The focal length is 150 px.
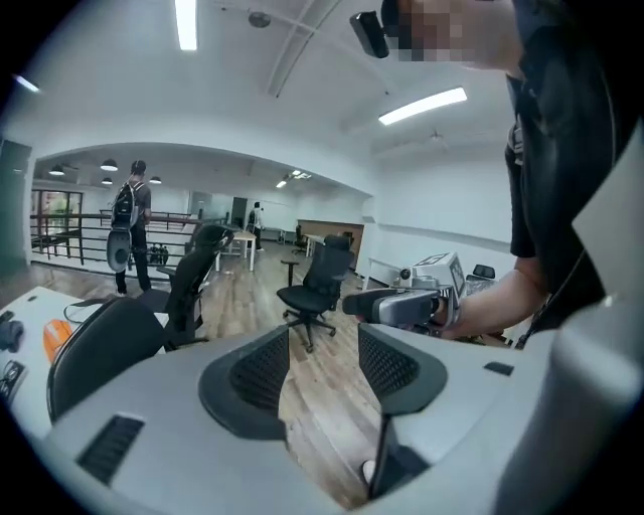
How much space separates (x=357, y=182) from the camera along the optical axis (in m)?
3.206

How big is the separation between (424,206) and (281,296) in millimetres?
3056

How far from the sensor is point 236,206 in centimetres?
527.1

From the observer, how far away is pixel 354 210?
4.420 m

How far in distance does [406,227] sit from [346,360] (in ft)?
9.582

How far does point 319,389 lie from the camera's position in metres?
0.904

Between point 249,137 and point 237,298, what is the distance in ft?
8.341

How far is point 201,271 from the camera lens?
806 mm

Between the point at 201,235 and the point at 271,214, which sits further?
the point at 271,214

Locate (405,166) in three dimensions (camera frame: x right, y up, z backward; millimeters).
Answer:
(1892, 2014, -2931)

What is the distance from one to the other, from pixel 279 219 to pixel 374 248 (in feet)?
12.724

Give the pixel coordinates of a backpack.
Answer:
[127, 223]

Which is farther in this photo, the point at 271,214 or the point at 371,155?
the point at 271,214

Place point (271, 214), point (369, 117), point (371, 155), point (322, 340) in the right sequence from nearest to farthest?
point (322, 340) → point (369, 117) → point (371, 155) → point (271, 214)

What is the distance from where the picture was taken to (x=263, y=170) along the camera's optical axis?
5247 mm

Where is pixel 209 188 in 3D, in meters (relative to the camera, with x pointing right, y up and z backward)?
(-4.259, 2.507, -4.731)

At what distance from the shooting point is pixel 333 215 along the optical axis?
18.696 feet

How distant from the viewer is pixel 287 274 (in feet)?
11.018
